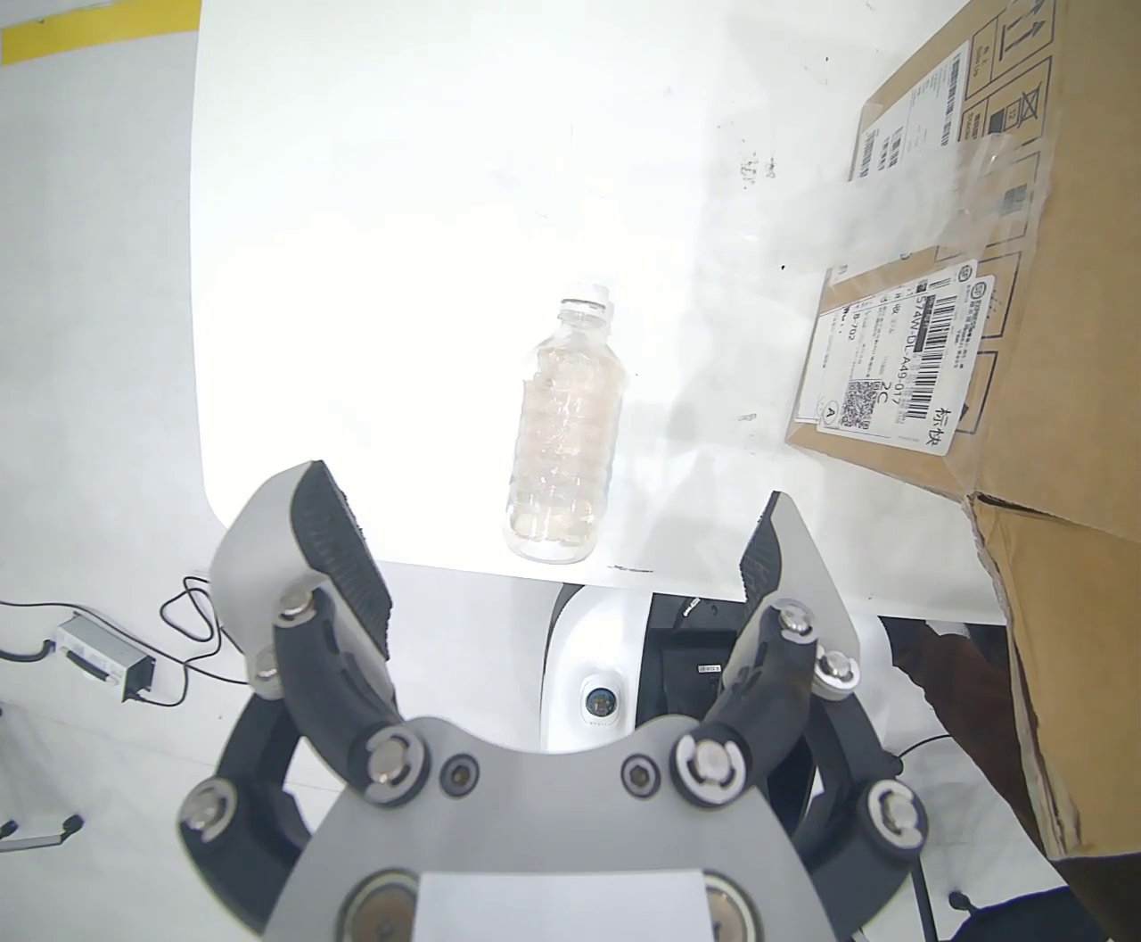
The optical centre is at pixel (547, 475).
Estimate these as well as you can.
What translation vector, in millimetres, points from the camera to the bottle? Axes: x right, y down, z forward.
(13, -58, 264)
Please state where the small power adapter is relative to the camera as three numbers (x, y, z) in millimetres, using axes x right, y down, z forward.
(-1216, 489, 1051)
